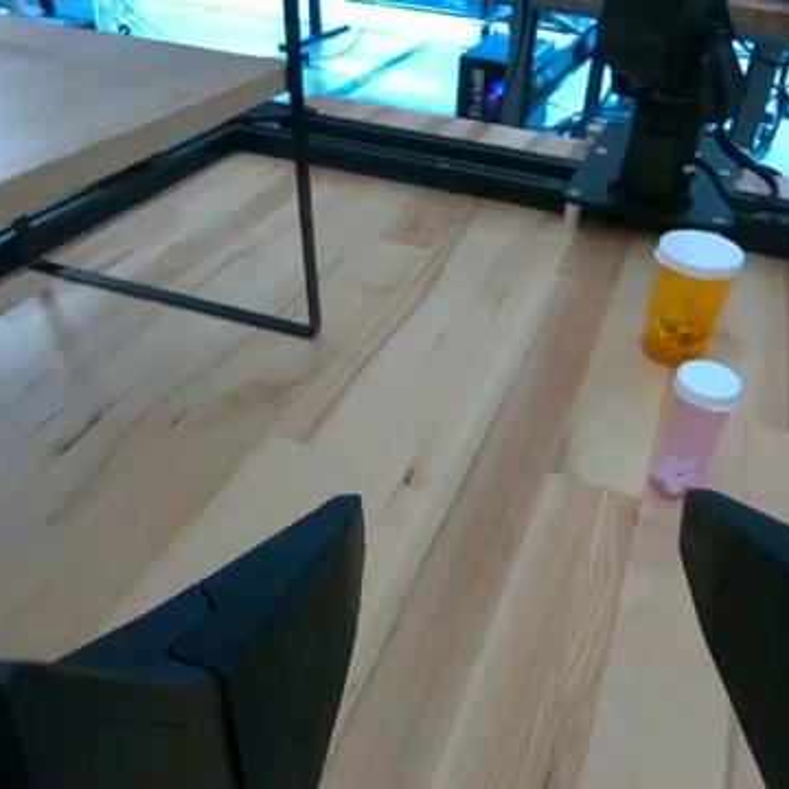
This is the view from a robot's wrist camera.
Is the small pink bottle at x=704, y=380 small enough across to fit a 6 cm opening? Answer yes or no.
Answer: Yes
Estimate depth: the white cap at x=695, y=253.
Answer: It's roughly 38.2 cm from the lens.
I'd like to know the distance between the small pink bottle at x=704, y=380 and the white cap at x=695, y=253.
Answer: Best guess: 11.6 cm.
